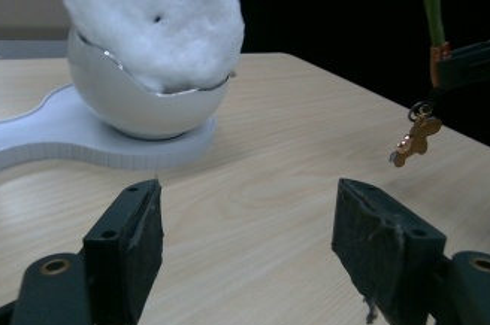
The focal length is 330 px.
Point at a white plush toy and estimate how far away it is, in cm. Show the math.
Pixel: (174, 39)
Endpoints: (96, 46), (241, 46)
Size in pixels = 241 - 96 = 145 px
Real size: about 11.2 cm
Depth = focal length * real size / size in pixels = 330 * 11.2 / 145 = 25.5 cm
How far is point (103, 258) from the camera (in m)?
0.068
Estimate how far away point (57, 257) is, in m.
0.068
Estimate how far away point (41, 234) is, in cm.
19.9
